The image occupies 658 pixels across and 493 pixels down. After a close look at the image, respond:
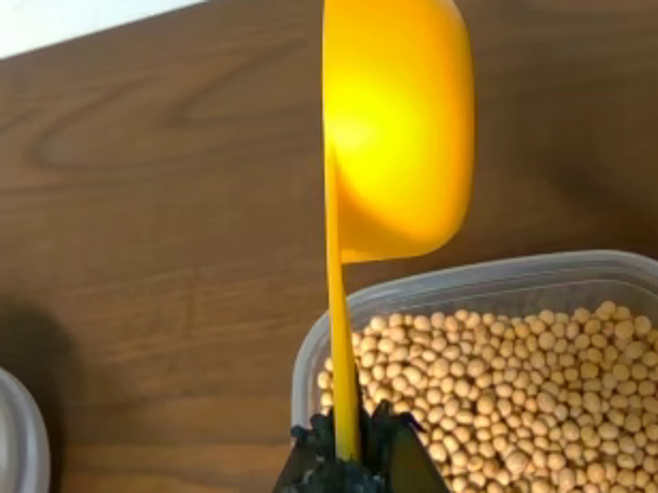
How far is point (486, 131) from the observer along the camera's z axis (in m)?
0.393

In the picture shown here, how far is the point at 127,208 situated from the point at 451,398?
0.256 metres

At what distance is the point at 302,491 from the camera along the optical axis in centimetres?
7.5

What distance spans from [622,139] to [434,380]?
184mm

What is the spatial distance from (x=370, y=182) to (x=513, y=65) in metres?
0.318

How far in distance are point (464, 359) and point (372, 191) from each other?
0.169 m

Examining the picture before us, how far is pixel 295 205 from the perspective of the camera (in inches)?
15.92

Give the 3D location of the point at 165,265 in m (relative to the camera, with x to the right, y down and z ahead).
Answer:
(-0.096, 0.011, 0.410)

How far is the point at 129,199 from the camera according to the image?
44.2cm

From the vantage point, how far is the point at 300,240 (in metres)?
0.393

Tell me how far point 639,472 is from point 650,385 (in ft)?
0.108

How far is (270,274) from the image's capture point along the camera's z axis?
1.271ft

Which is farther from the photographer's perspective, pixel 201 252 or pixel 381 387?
pixel 201 252

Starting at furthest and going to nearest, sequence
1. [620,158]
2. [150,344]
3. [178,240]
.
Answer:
1. [178,240]
2. [150,344]
3. [620,158]

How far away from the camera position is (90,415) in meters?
0.377

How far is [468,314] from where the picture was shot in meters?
0.285

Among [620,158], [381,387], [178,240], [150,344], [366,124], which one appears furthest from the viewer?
[178,240]

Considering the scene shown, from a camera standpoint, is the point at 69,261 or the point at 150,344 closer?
the point at 150,344

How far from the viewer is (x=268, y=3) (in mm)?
493

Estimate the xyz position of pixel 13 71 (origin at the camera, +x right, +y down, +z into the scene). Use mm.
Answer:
(-244, -136, 536)

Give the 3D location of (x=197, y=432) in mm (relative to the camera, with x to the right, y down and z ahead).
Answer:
(-67, 95, 355)

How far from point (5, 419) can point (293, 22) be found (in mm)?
306

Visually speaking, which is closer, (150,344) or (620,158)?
(620,158)
